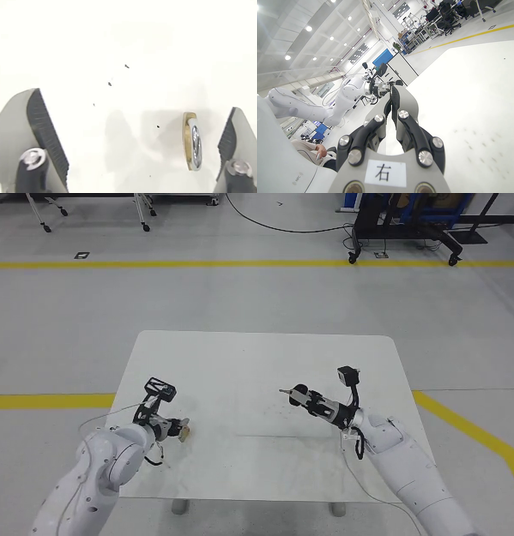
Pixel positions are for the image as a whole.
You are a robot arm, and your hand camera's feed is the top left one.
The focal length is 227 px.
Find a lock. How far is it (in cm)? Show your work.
Pixel: (191, 139)
Endpoints: (189, 112), (195, 171)
Span in pixels = sqrt((195 - 189)^2 + (171 - 112)^2) = 59 px
True span: about 5.1 cm
Depth = focal length * true span / span in pixels = 227 * 5.1 / 59 = 19.6 cm
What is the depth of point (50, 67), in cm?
23.1
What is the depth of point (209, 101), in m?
0.210
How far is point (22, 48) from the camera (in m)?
0.235
